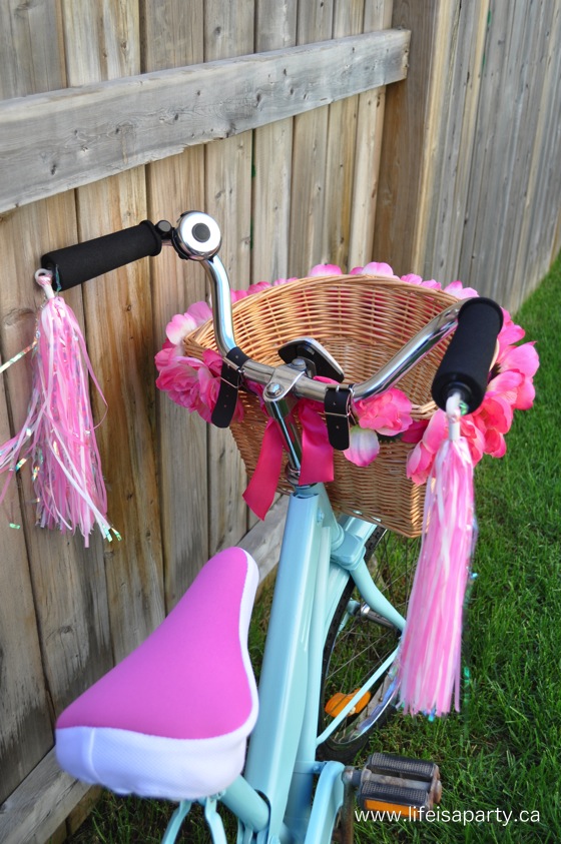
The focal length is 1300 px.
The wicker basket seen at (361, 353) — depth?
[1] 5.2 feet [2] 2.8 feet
[1] 5.2 feet
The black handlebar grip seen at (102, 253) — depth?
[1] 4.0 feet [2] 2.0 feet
[1] 4.0 feet
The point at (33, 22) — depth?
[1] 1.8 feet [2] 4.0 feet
[2] 4.0 feet
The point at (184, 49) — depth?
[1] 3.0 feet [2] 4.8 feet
[2] 4.8 feet
